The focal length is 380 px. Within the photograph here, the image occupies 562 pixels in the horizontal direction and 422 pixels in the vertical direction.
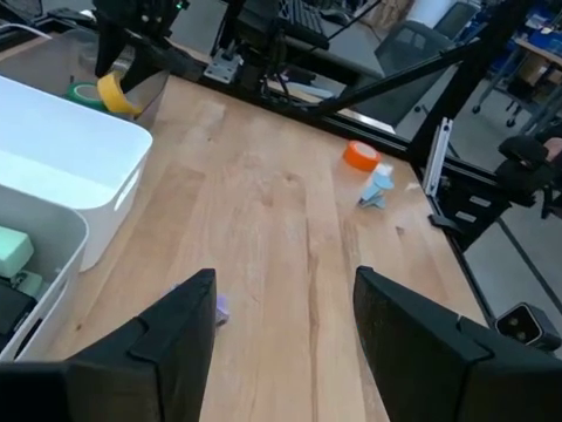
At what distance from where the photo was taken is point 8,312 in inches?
8.42

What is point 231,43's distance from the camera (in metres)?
0.815

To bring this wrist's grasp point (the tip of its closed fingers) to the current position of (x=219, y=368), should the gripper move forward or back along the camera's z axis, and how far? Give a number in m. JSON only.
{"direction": "forward", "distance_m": 0.178}

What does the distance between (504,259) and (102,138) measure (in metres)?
2.732

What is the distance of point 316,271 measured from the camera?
16.47 inches

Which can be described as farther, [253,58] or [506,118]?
[506,118]

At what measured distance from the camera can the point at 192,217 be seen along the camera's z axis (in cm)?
40.8

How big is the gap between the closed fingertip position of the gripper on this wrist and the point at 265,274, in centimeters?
27.9

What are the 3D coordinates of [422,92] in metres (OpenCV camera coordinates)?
(0.442, -0.376, 1.242)

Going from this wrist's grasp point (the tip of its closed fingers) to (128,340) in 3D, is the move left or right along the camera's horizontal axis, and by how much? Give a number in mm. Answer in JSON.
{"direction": "left", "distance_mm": 27}

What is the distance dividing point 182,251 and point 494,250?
8.804 ft

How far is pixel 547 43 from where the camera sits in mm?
4320

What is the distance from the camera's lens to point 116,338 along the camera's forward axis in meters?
0.064

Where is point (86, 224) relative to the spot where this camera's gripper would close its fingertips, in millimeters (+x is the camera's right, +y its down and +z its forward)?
(-129, -11, 130)

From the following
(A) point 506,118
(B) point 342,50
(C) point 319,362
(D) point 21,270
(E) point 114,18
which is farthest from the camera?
(A) point 506,118

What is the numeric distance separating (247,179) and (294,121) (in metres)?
0.257

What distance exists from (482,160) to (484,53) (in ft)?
10.241

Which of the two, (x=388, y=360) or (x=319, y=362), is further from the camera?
(x=319, y=362)

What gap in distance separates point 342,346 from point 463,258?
0.293 meters

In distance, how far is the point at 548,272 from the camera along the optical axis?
8.588ft

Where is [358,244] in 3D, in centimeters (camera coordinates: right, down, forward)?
(9.7, 4.2, 48.9)

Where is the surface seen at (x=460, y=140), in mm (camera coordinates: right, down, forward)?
(1658, -657, 3674)

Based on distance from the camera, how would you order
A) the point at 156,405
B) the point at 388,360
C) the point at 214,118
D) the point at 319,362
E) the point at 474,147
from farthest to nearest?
1. the point at 474,147
2. the point at 214,118
3. the point at 319,362
4. the point at 388,360
5. the point at 156,405

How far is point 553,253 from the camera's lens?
112.94 inches

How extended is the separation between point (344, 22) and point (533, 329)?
1.222 m

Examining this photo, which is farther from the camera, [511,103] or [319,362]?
[511,103]

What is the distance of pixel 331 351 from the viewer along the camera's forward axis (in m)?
0.343
